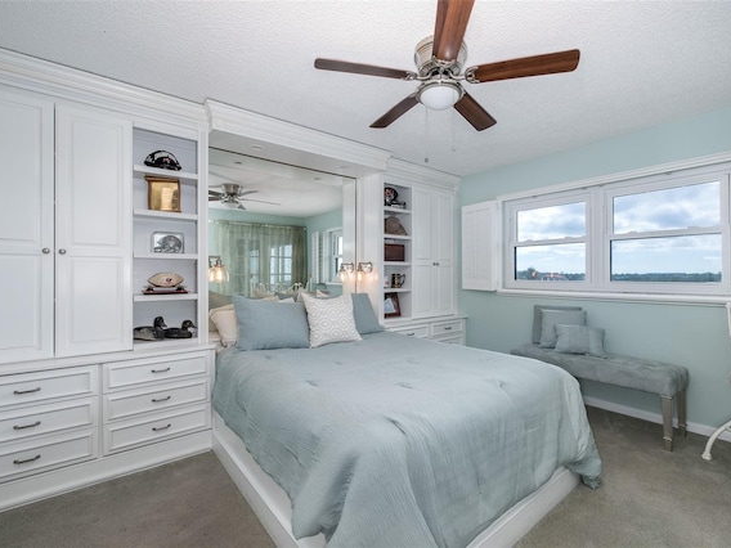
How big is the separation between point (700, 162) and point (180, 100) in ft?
12.6

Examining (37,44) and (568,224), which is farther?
(568,224)

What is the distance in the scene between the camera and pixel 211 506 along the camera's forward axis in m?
1.97

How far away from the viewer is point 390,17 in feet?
5.64

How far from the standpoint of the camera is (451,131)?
306cm

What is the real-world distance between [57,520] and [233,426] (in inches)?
35.3

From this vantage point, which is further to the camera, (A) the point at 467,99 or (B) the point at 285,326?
(B) the point at 285,326

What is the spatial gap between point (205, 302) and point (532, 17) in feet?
8.61

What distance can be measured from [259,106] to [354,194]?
1.44 metres

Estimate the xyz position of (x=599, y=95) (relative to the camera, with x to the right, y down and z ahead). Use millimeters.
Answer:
(1588, -1209, 2404)

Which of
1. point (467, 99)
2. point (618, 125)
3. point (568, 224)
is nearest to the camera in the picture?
point (467, 99)

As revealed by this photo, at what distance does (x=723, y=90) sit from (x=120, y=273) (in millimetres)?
4126

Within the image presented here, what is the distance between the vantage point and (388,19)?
173 cm

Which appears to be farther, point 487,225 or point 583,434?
point 487,225

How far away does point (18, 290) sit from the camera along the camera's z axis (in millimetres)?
2157

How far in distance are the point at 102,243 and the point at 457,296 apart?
3.56m

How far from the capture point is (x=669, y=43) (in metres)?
1.84

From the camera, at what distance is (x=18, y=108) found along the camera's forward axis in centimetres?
215

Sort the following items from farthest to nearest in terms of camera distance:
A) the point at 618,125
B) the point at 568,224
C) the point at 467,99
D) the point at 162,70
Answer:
the point at 568,224
the point at 618,125
the point at 162,70
the point at 467,99

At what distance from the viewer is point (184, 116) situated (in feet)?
8.66

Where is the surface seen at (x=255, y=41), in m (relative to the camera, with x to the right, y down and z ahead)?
(-0.57, -1.21, 1.94)

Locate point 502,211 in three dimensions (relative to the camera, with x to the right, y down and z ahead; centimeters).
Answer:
(156, -71, 406)

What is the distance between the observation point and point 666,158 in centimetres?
284
